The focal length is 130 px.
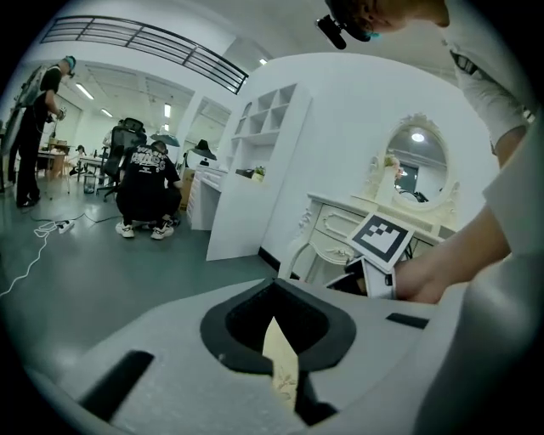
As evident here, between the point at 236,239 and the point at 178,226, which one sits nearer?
the point at 236,239

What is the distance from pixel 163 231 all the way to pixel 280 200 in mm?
1171

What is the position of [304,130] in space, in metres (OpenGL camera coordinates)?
(0.335, 0.868, -1.143)

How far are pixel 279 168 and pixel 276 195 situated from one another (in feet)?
0.881

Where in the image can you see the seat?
(282, 374)

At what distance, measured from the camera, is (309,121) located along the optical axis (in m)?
1.106

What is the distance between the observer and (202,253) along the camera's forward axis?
1.055 m

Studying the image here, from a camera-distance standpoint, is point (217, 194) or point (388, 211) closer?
point (388, 211)

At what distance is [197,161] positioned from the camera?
6.399ft

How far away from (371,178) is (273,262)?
1.114 m

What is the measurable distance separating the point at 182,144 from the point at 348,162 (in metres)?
3.056

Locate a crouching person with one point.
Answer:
[150,191]

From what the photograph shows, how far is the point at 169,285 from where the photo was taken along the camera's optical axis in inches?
23.67

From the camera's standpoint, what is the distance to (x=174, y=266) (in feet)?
2.517

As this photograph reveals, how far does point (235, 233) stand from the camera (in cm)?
108.8

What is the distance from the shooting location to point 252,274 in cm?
103.0

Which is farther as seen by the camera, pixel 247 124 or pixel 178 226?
pixel 247 124

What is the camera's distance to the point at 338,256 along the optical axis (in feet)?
1.527

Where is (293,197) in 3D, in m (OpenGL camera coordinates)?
(0.203, 0.166, -1.168)
